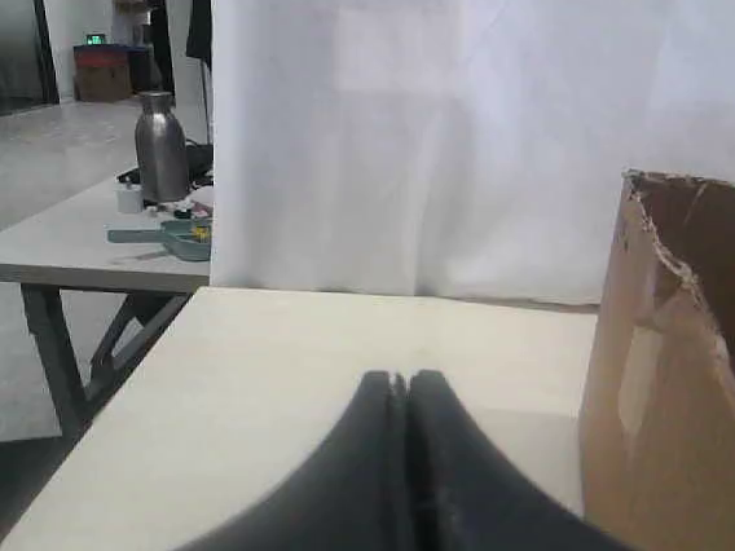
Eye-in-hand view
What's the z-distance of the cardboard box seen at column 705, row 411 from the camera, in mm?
217 mm
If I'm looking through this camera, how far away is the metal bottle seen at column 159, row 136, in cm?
109.3 cm
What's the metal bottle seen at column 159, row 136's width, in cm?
8.0 cm
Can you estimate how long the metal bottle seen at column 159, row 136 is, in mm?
188 mm
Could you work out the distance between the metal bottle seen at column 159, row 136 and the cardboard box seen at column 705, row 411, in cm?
106.1 cm
